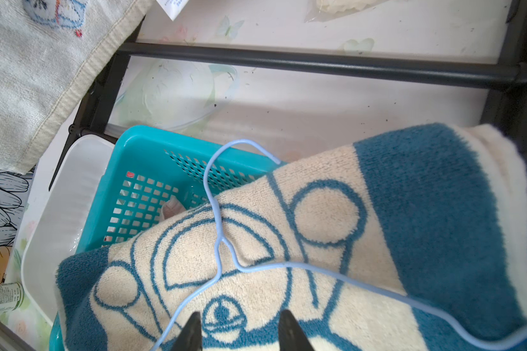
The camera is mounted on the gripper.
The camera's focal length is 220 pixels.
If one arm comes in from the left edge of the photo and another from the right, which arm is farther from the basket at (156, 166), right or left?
Right.
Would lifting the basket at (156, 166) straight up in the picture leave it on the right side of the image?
No.
